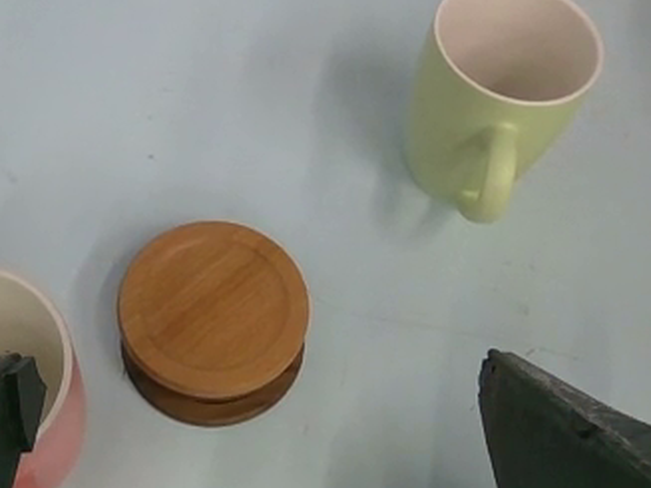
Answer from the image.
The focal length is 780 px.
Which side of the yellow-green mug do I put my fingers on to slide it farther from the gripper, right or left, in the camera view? Left
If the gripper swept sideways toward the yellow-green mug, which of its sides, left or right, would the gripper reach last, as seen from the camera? Right
